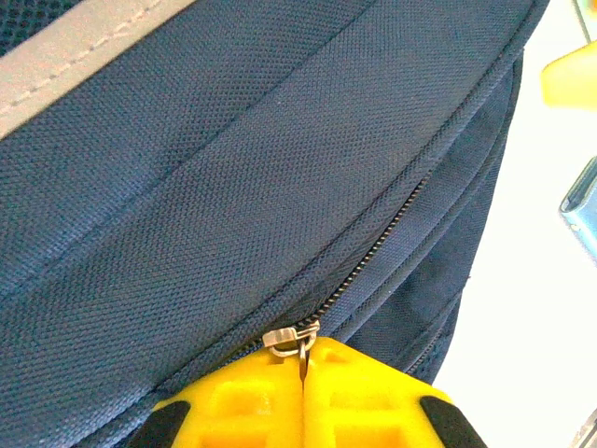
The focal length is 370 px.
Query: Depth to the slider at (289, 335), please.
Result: Somewhere near 78 mm.
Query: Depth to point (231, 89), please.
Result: Somewhere near 76 mm.
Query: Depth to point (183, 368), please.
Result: Somewhere near 71 mm.
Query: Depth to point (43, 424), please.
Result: Somewhere near 60 mm.
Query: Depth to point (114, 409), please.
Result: Somewhere near 65 mm.
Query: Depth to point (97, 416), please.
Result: Somewhere near 64 mm.
